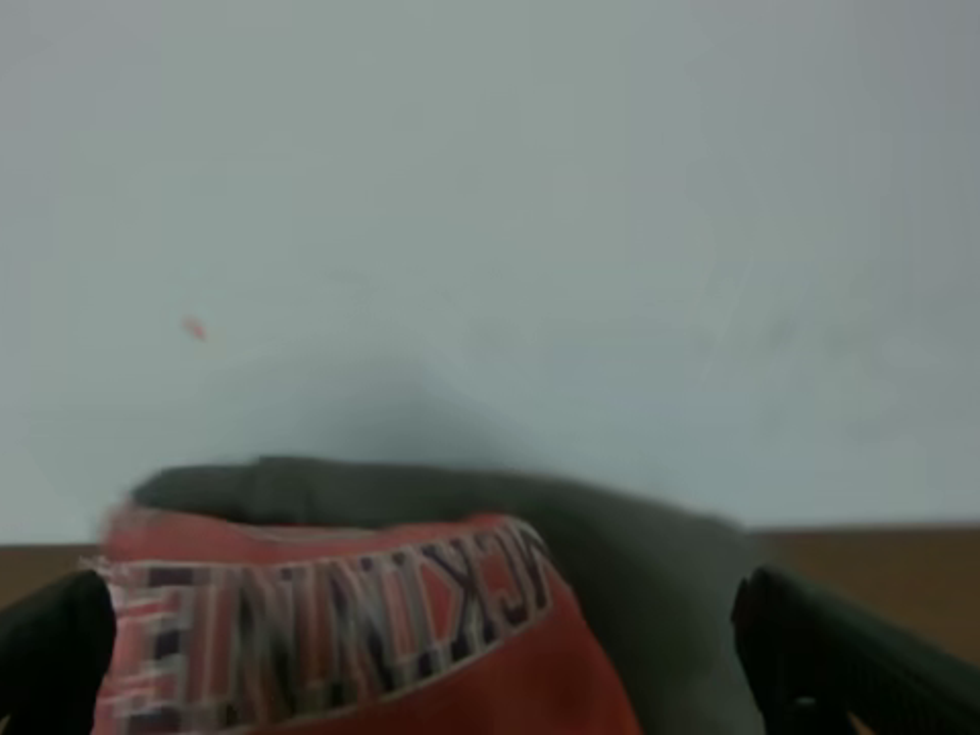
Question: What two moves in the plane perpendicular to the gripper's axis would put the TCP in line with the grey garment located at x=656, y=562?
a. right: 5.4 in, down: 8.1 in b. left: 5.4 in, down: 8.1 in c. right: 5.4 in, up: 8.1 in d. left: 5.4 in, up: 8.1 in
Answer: a.

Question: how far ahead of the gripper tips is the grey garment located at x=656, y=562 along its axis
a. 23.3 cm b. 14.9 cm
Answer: a.

